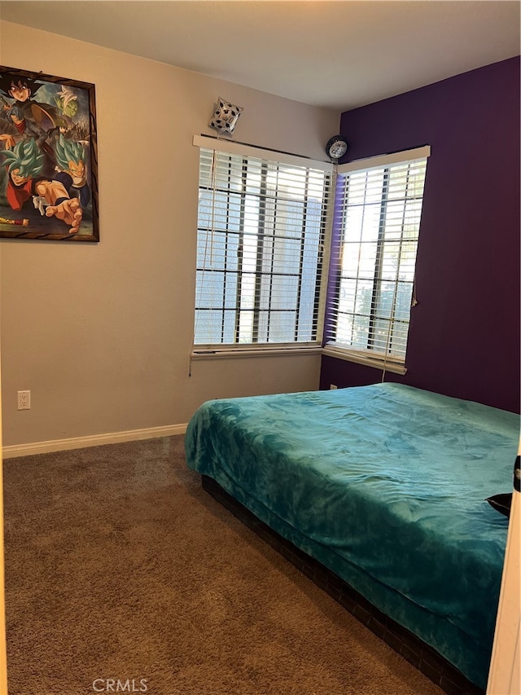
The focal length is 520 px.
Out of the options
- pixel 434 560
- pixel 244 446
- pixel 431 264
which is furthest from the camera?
pixel 431 264

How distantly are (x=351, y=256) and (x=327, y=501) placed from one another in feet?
8.70

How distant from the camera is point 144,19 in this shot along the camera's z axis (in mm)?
2754

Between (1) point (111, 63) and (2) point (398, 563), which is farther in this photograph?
(1) point (111, 63)

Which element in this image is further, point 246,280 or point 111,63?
point 246,280

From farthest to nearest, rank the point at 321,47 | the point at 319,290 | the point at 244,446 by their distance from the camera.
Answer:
the point at 319,290
the point at 321,47
the point at 244,446

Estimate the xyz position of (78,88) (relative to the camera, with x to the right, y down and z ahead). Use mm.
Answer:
(-1093, -1556, 3100)

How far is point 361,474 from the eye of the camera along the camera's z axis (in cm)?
200

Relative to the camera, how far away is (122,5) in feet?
8.57

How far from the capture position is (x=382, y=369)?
3.91m

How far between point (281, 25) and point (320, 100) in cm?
125

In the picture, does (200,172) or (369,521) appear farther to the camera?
(200,172)

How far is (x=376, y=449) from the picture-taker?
2303 millimetres

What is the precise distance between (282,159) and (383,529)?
3.05 meters

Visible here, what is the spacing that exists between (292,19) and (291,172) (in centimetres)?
146

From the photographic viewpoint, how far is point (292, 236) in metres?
4.18

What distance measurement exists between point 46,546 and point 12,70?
2.55 meters

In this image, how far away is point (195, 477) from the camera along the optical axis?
3072 mm

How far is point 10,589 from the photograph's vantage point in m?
1.98

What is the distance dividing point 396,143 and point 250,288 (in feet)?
4.94

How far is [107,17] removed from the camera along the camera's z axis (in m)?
2.75

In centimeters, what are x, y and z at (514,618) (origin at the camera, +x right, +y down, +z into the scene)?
(51, 55, 104)

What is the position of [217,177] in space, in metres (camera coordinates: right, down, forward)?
(-0.31, -1.23, 3.74)
